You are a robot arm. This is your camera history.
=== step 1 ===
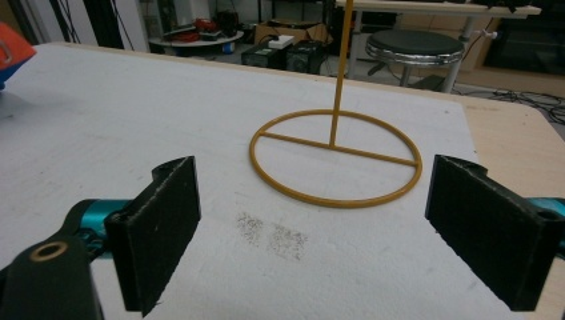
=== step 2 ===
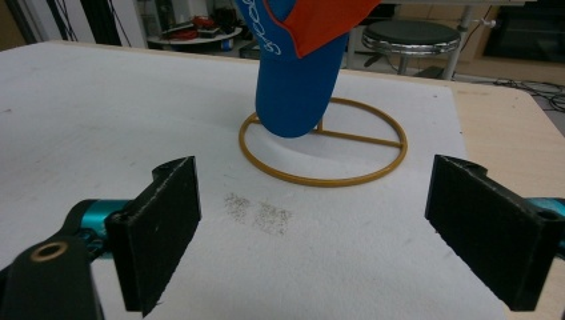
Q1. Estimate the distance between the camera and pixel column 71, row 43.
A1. 60.9 cm

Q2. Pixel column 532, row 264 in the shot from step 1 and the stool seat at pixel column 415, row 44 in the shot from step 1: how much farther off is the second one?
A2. 87.0 cm

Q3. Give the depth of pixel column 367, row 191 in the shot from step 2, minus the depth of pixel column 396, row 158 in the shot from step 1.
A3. -4.6 cm

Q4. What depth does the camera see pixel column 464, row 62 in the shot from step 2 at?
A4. 215.5 cm

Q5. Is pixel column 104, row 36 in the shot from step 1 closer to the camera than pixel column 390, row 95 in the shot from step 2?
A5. no

